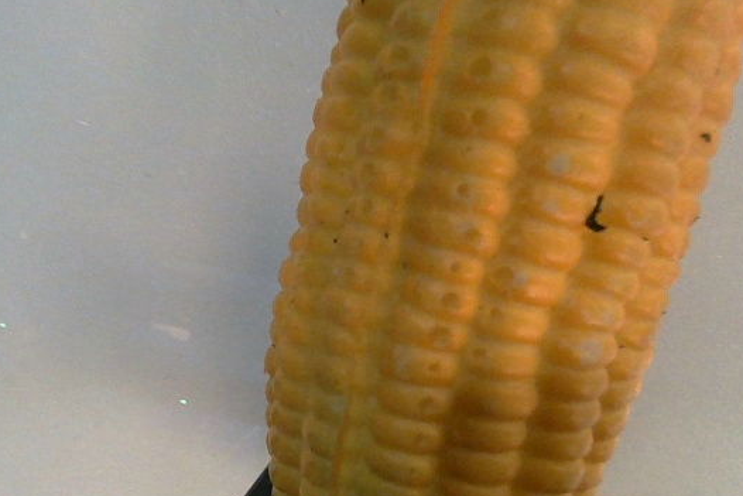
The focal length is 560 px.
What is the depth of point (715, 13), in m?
0.057
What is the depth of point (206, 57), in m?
0.134
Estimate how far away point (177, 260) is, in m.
0.144
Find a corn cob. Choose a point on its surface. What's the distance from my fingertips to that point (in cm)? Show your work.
Where the fingertips would meet: at (399, 456), depth: about 10.0 cm
Corn cob: at (513, 143), depth: about 5.7 cm
Ahead = object depth - fingertip depth = 5.7 - 10.0 = -4.3 cm
Right of the fingertips: about 0.8 cm
Down from the fingertips: about -4.1 cm
Straight-line distance = sqrt(ahead^2 + right^2 + down^2) = sqrt((-4.3)^2 + 0.8^2 + (-4.1)^2) = 6.0 cm
